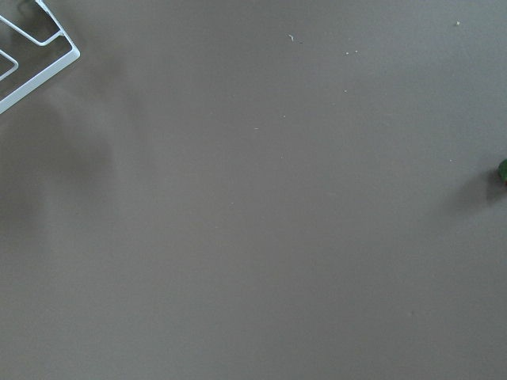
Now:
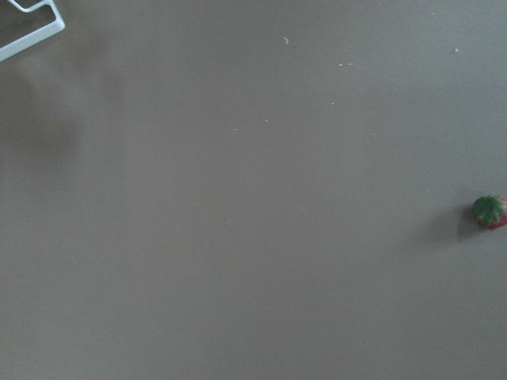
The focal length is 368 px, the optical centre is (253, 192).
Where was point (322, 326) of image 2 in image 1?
[367, 305]
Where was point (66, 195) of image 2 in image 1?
[104, 213]
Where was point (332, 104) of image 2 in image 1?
[345, 91]
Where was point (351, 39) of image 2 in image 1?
[354, 27]
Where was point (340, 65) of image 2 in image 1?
[347, 53]
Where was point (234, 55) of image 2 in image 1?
[245, 58]
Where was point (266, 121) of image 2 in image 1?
[284, 116]
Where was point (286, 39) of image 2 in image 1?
[291, 36]
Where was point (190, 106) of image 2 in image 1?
[210, 112]
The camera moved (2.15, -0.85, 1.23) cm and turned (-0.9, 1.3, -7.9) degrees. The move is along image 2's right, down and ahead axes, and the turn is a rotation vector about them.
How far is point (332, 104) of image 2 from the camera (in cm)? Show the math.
Match in image 1: (345, 91)
Lens distortion: small
With the camera's turn undone = (345, 91) rotated by (0.9, -1.3, 7.9) degrees = (350, 98)
Shift in x = 350 − 332 = 18 px
Pixels from centre = 350 − 253 = 97 px
Depth = (focal length × move right − pixels from centre × move ahead) / shift = (368 × 2.15 − 97 × 1.23) / 18 = (791.2 − 119.31) / 18 = 671.89 / 18 = 37.3 cm
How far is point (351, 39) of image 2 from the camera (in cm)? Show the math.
Match in image 1: (354, 27)
Lens distortion: small
With the camera's turn undone = (354, 27) rotated by (0.9, -1.3, 7.9) degrees = (368, 36)
Shift in x = 368 − 351 = 17 px
Pixels from centre = 368 − 253 = 115 px
Depth = (focal length × move right − pixels from centre × move ahead) / shift = (368 × 2.15 − 115 × 1.23) / 17 = (791.2 − 141.45) / 17 = 649.75 / 17 = 38.2 cm
